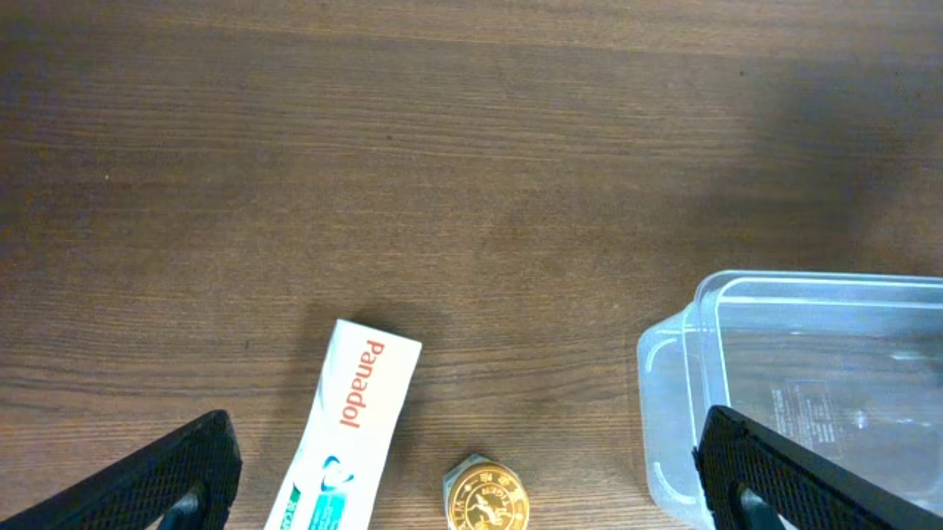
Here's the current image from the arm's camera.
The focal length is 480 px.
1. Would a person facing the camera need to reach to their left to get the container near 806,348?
yes
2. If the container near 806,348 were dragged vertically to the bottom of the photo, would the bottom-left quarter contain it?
no
